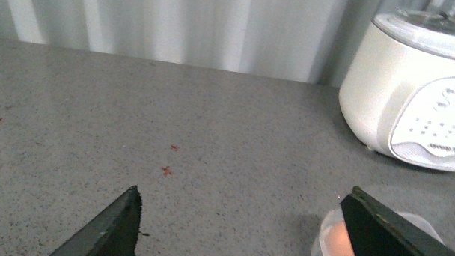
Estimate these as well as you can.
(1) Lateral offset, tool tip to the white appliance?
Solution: Just about 22.7 cm to the right.
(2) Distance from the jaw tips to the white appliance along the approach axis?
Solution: Something like 28.0 cm.
